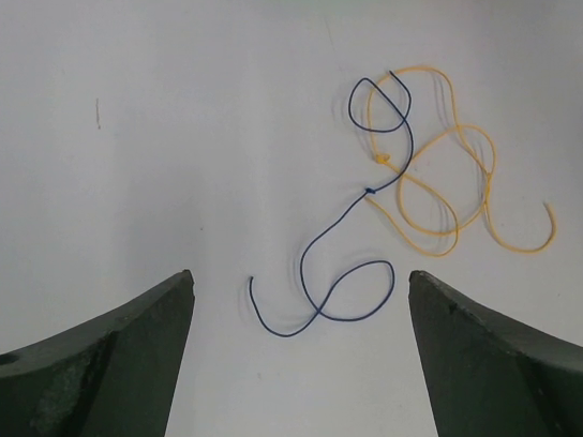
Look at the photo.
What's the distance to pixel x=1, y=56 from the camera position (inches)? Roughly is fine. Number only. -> 13
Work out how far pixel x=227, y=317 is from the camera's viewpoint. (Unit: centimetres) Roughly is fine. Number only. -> 33
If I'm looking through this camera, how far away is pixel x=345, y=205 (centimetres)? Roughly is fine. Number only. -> 35
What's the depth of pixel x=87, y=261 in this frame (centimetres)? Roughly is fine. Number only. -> 32
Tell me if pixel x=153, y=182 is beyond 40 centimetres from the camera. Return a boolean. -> False
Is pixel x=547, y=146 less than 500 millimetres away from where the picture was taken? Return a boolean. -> True
